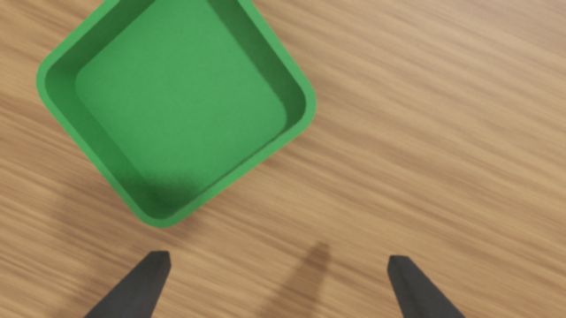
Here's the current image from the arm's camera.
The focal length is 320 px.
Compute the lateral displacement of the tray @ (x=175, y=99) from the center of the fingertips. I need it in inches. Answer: My estimate is 1.9 in to the left.
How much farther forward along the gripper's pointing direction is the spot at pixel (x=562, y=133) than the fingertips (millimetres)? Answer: Approx. 45 mm.
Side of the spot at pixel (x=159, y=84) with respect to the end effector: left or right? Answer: That's left.
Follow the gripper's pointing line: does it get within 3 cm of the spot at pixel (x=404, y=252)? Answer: No.
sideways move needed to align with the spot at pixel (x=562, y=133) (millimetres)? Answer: It comes to 120 mm to the right.
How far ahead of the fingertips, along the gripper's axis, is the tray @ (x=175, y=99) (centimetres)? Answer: Close to 6.0 cm.
